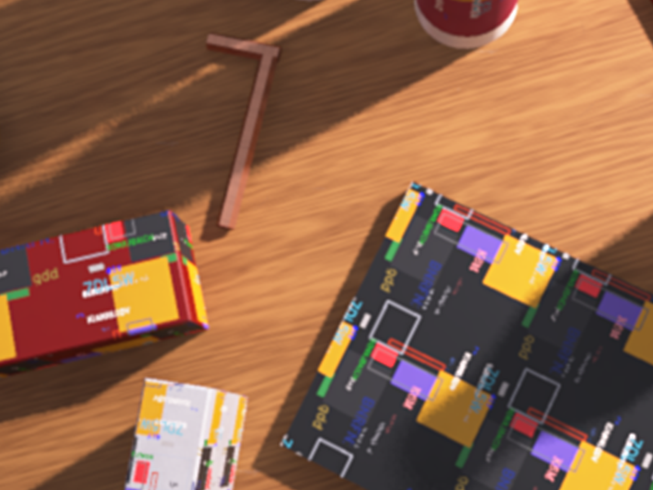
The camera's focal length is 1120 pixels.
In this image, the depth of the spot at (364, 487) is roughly 470mm.
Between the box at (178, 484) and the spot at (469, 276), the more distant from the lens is the spot at (469, 276).
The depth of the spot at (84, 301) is 466mm.
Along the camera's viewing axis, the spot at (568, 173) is 495mm out.
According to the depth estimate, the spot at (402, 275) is 483mm from the camera.
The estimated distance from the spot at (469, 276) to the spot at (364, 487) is 99mm.
